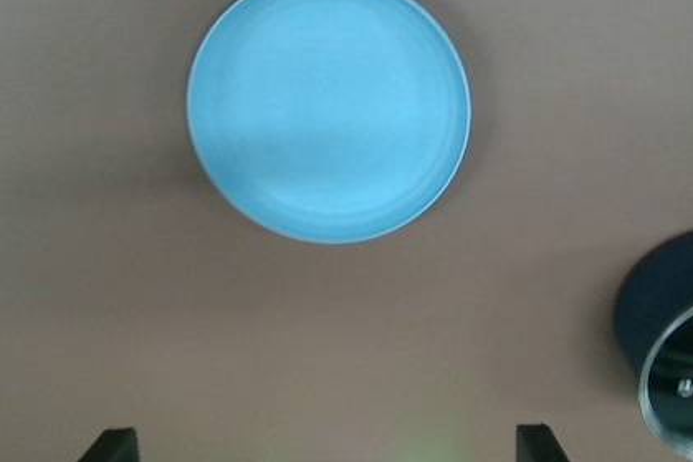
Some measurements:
To center on the light blue plate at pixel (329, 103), the arm must translate left.
The vertical component of the light blue plate's offset from the gripper axis, in the wrist image, is 3.7 inches up.
Depth-wise, along the approach, the light blue plate lies in front of the fingers by 12.4 inches.
